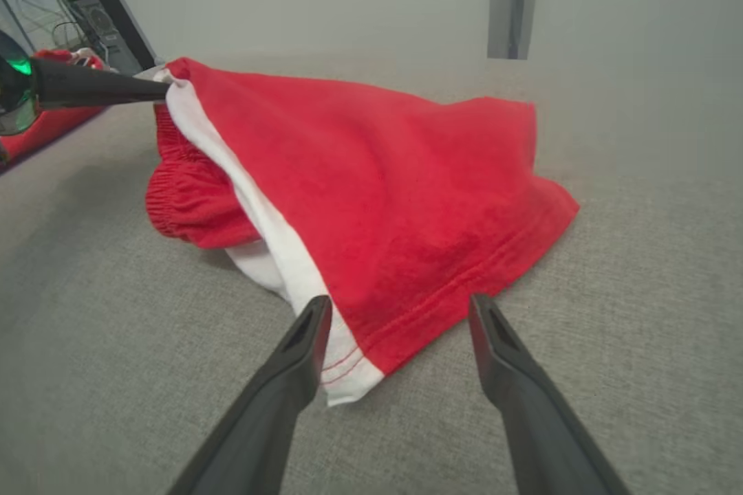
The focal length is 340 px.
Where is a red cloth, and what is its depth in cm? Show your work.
Pixel: (382, 179)
Edge pixels: (149, 217), (531, 267)
Apparent size = sqrt((531 - 149)**2 + (267 - 217)**2) = 385 px
True size ~ 18.9 cm
Depth = focal length * true size / apparent size = 340 * 18.9 / 385 = 16.7 cm
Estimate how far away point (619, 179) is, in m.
0.198
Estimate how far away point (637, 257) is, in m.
0.163
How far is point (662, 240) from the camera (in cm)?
16.7
